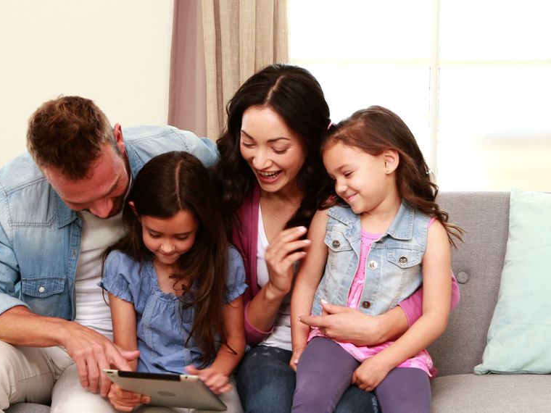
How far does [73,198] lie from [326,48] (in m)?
1.52

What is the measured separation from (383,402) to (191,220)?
1.88 feet

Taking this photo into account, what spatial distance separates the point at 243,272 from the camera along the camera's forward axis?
175 centimetres

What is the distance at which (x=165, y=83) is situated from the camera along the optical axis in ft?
8.87

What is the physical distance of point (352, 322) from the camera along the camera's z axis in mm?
1576

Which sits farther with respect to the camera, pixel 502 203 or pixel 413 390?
pixel 502 203

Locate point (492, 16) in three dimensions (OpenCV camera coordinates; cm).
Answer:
(83, -73, 275)

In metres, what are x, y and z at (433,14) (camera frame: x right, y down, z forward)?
(0.60, -0.72, 2.70)

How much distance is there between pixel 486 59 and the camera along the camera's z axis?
109 inches

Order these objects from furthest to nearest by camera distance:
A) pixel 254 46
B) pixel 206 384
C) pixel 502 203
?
pixel 254 46 > pixel 502 203 > pixel 206 384

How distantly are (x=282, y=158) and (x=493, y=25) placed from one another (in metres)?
1.48

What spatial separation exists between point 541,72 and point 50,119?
2.00 meters

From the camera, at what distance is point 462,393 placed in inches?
65.5

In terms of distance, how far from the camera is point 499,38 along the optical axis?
2757mm

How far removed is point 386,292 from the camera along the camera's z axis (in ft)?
5.38

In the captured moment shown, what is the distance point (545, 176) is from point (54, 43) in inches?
77.1

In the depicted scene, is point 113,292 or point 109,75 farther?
point 109,75

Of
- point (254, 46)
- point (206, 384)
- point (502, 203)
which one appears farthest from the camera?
point (254, 46)

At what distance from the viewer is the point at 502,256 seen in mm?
1946

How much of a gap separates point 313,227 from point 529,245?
0.58m

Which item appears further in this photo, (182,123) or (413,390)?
(182,123)

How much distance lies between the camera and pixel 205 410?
152cm

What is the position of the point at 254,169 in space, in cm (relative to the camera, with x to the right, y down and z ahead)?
(-5, -9, 169)
